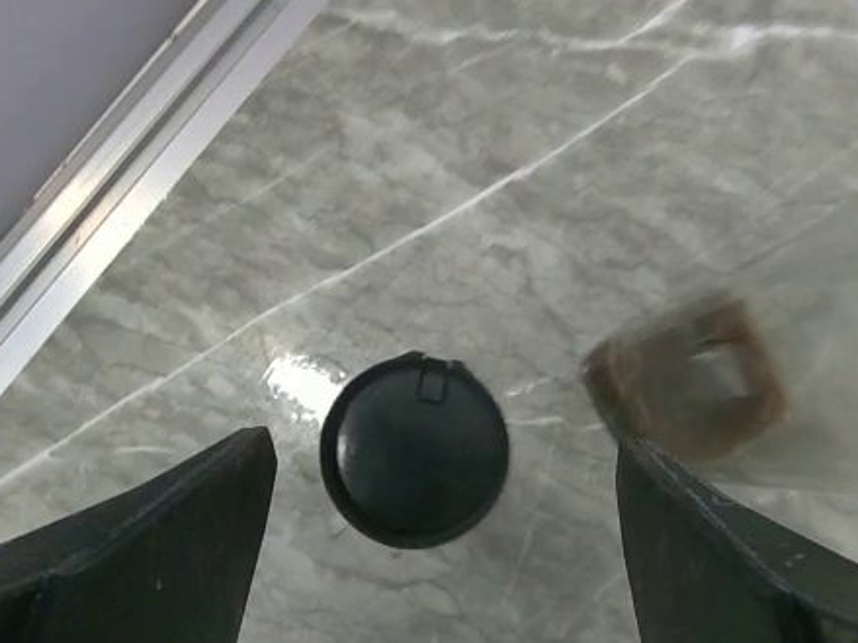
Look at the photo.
Prompt: Project the fingertip-to-black cap vector onto the approach axis: how long is it? In centimeters, please.
Response: 0.9

Prompt: teleop check: sideways distance from claw to the black cap? In centimeters, please. Count right as positive.
Response: -0.7

